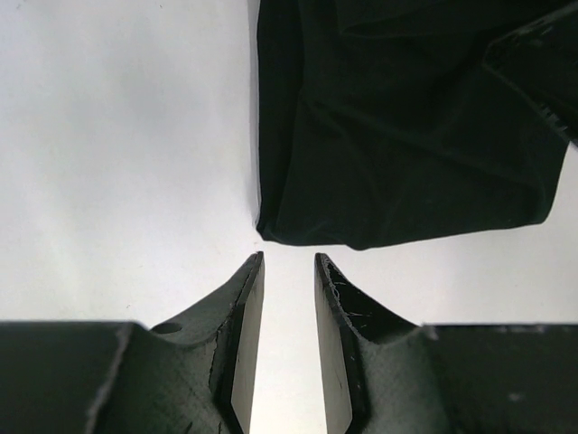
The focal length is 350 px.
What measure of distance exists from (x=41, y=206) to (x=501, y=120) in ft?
0.929

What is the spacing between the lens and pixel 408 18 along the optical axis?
6.07 inches

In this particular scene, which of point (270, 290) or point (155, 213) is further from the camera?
point (270, 290)

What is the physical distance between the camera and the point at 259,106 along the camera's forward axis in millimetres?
211

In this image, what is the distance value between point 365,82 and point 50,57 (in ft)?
0.551

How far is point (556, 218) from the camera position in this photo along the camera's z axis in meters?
0.290

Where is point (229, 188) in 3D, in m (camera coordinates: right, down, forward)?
(-0.039, -0.017, 0.233)

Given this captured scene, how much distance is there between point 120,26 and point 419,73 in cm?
16.2

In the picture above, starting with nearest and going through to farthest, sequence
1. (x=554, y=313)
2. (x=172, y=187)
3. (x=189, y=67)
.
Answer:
(x=189, y=67) < (x=172, y=187) < (x=554, y=313)

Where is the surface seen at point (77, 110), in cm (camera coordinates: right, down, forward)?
(-12.0, -5.8, 20.0)

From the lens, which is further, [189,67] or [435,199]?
[435,199]

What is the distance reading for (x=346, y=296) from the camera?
0.097 metres

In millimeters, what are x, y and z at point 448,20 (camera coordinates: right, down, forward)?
(74, -89, 162)

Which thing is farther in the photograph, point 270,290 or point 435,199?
point 270,290

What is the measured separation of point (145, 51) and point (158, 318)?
182mm

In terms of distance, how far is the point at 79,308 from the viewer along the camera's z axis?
0.248 m

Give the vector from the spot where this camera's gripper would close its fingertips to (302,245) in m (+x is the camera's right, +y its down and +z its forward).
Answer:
(0.011, 0.004, 0.091)

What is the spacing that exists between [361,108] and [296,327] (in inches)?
7.15

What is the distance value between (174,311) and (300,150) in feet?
0.505

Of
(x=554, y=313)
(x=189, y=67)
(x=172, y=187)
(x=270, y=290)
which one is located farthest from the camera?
(x=554, y=313)

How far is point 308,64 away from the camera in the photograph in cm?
18.0

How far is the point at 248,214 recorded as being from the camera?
0.242m

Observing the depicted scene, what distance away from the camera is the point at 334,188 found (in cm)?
21.5

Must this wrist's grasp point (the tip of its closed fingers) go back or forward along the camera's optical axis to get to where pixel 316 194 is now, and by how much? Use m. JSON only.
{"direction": "forward", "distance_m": 0.068}

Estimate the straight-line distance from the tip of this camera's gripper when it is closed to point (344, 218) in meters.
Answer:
0.086

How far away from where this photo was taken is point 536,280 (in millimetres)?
315

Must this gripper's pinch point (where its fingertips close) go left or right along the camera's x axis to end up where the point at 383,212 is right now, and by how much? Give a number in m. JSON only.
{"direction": "right", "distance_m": 0.064}
